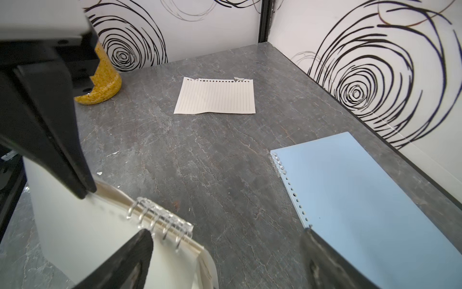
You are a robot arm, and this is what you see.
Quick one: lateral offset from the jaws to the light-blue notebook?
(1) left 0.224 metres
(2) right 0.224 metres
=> (2) right 0.224 metres
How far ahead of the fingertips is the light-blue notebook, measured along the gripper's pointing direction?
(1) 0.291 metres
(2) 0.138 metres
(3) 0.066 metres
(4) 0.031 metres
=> (2) 0.138 metres
